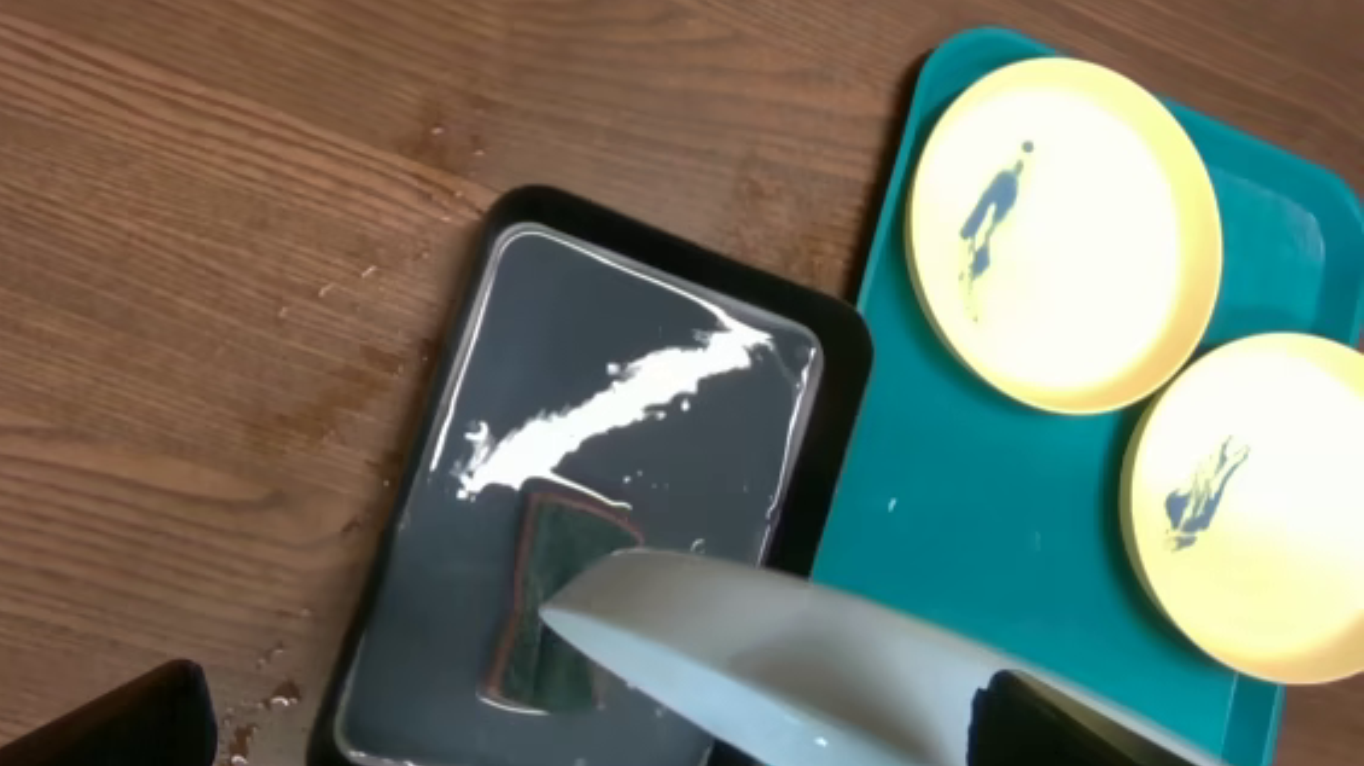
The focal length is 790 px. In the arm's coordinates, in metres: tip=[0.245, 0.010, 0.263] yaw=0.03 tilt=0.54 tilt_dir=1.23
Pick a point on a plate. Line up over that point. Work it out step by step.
Plate: pixel (1065, 247)
Spot straight below the gripper: (467, 525)
Error right in the picture: about 0.316 m
Error up in the picture: about 0.148 m
Picture right, in the arm's axes = (cos(yaw), sin(yaw)) = (cos(0.03), sin(0.03)) = (1.000, 0.030)
Picture up, in the arm's axes = (-sin(yaw), cos(yaw)) = (-0.030, 1.000)
Move = error right * picture right + error up * picture up = 0.316 * (1.000, 0.030) + 0.148 * (-0.030, 1.000) = (0.312, 0.157) m
New position = tip + move = (0.245, 0.010) + (0.312, 0.157) = (0.557, 0.167) m
Length of the move = sqrt(0.312^2 + 0.157^2) = 0.349 m
Lined up before the move (within 0.02 m)? 0.349 >= 0.02, so no
